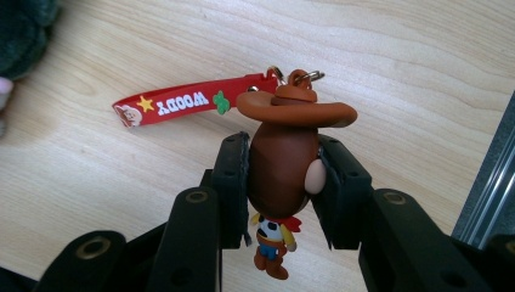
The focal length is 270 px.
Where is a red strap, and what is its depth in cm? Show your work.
Pixel: (148, 107)
Edge pixels: (194, 84), (198, 111)
Apparent size = √((198 − 194)² + (111 − 84)²) = 27 px
True size ≈ 1.6 cm
Depth = focal length × true size / apparent size = 270 × 1.6 / 27 = 16.0 cm
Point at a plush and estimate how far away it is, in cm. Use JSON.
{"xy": [27, 15], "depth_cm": 15.3}
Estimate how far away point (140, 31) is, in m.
0.181
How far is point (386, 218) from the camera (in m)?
0.063
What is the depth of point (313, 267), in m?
0.190
